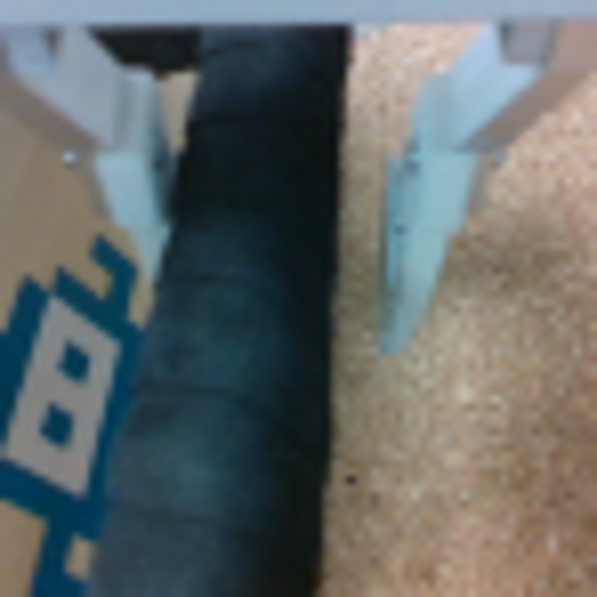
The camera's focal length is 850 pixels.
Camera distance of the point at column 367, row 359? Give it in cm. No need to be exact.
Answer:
29 cm
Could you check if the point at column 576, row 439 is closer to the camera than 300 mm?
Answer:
yes
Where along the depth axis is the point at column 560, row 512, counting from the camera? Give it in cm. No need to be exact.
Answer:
24 cm
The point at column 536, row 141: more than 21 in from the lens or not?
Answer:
no
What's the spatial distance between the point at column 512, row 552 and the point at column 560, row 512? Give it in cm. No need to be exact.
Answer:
2 cm
